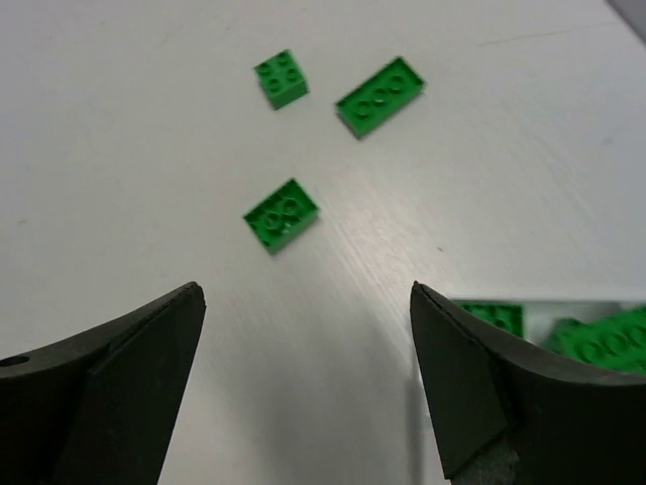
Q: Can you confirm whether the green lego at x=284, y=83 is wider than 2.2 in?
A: No.
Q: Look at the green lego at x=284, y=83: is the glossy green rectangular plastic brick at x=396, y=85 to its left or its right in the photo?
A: right
